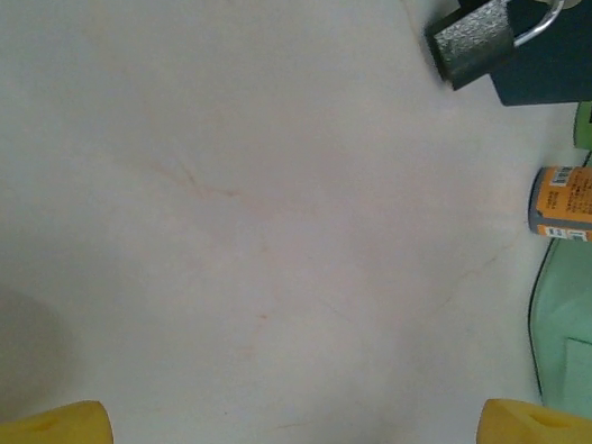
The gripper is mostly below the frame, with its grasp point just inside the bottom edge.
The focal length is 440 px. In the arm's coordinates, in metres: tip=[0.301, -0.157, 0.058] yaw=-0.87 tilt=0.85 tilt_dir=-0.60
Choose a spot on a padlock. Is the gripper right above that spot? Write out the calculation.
Padlock: pixel (474, 41)
Spot straight below the gripper: (176, 361)
Gap right in the picture ≈ 0.134 m
Gap up in the picture ≈ 0.098 m
Picture right, in the arm's axes = (cos(yaw), sin(yaw)) = (cos(-0.87), sin(-0.87)) = (0.645, -0.764)
Picture up, in the arm's axes = (-sin(yaw), cos(yaw)) = (0.764, 0.645)
Move = gap right * picture right + gap up * picture up = 0.134 * (0.645, -0.764) + 0.098 * (0.764, 0.645) = (0.161, -0.039) m
New position = tip + move = (0.301, -0.157) + (0.161, -0.039) = (0.462, -0.196) m
Length of the move = sqrt(0.161^2 + (-0.039)^2) = 0.166 m
Lined up (within 0.02 m)? 0.166 >= 0.02, so no
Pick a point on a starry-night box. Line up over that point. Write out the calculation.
Starry-night box: pixel (572, 51)
Spot straight below the gripper: (176, 361)
Gap right in the picture ≈ 0.188 m
Gap up in the picture ≈ 0.098 m
Picture right, in the arm's axes = (cos(yaw), sin(yaw)) = (cos(-0.87), sin(-0.87)) = (0.645, -0.764)
Picture up, in the arm's axes = (-sin(yaw), cos(yaw)) = (0.764, 0.645)
Move = gap right * picture right + gap up * picture up = 0.188 * (0.645, -0.764) + 0.098 * (0.764, 0.645) = (0.196, -0.080) m
New position = tip + move = (0.301, -0.157) + (0.196, -0.080) = (0.497, -0.237) m
Length of the move = sqrt(0.196^2 + (-0.080)^2) = 0.212 m
Lined up before moving (within 0.02 m)? 0.212 >= 0.02, so no
